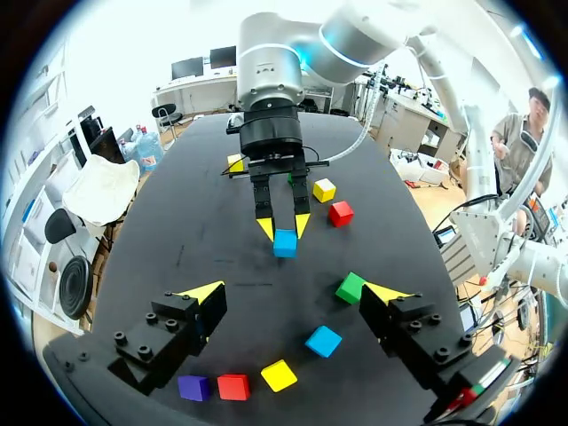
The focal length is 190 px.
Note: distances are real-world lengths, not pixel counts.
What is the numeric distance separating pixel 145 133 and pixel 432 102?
3.849 metres

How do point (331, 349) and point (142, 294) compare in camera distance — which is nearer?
point (331, 349)

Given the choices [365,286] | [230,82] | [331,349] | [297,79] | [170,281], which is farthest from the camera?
[230,82]

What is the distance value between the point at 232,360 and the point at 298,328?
99mm

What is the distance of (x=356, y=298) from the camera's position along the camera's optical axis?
0.219 metres

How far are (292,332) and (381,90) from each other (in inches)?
97.44

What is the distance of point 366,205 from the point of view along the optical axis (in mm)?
368

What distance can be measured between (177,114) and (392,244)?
2420 mm

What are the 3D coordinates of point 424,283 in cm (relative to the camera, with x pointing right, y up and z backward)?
(23.6, -11.9, -25.8)

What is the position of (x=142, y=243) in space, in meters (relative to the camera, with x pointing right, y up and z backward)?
(-0.281, -0.050, -0.264)

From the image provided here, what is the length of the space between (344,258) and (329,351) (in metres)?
0.151

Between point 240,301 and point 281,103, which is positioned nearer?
point 281,103

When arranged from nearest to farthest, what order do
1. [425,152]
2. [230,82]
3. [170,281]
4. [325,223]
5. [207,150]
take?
[170,281], [325,223], [207,150], [425,152], [230,82]

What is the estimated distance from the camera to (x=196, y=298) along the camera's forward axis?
0.237 feet

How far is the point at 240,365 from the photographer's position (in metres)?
0.174

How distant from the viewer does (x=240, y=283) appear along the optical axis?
0.816ft

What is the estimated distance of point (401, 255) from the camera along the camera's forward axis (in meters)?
0.295

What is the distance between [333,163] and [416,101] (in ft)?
9.421

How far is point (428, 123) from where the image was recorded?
1.479 meters

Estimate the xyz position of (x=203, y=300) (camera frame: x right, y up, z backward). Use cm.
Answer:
(-4.4, -4.1, -7.8)

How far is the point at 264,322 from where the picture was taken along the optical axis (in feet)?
0.709

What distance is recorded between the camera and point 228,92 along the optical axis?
2.441 m
